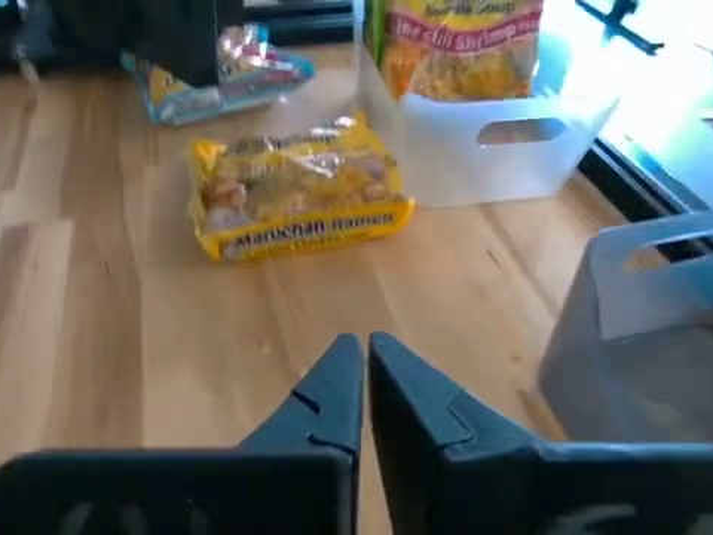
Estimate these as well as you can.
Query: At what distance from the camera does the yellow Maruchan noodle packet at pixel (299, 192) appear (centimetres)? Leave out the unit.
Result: 28.2
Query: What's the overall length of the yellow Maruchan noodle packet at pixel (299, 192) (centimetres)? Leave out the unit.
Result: 12.8
